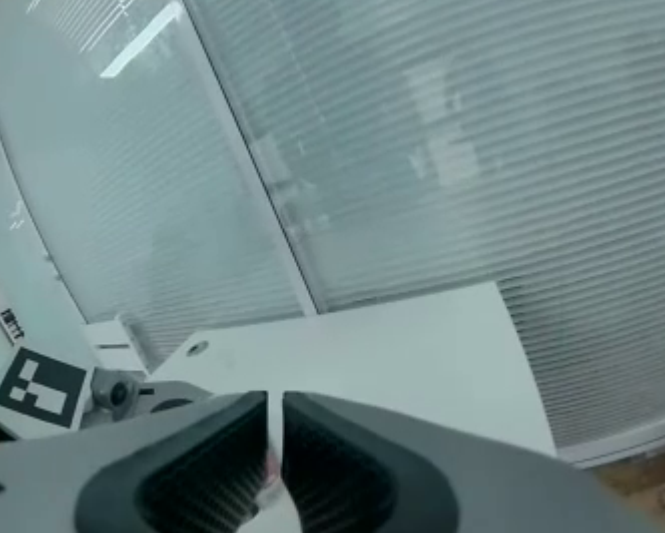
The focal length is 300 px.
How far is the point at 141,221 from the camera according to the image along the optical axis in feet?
2.333

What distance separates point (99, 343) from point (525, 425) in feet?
4.311

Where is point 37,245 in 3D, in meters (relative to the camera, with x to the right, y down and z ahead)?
(-1.210, -0.060, 0.903)

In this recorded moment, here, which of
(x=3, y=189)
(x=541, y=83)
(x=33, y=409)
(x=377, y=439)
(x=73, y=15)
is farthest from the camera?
(x=3, y=189)

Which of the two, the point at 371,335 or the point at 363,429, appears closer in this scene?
the point at 363,429

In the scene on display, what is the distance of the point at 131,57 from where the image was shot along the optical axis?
1.680 feet

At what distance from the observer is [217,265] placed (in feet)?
2.340

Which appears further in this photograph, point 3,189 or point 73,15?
point 3,189

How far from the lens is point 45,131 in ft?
2.150

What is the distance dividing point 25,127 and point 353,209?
1165 mm

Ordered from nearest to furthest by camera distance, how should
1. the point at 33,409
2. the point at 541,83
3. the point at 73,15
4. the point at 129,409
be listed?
the point at 33,409 → the point at 129,409 → the point at 541,83 → the point at 73,15

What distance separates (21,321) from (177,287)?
5.216ft

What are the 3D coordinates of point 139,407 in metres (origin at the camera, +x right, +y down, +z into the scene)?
(-0.146, 0.115, 0.198)

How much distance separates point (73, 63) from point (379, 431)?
3.407ft

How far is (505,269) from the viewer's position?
56.6cm

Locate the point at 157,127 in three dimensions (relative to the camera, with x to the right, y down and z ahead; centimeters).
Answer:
(-39.9, -32.1, 58.1)

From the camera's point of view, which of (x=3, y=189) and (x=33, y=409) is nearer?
(x=33, y=409)

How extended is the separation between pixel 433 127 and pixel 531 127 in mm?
169

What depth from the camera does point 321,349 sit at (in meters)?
0.563

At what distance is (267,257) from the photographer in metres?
0.670

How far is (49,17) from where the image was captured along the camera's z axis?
1.568 ft

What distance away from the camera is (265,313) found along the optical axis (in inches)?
29.14

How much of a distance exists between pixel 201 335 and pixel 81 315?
712mm
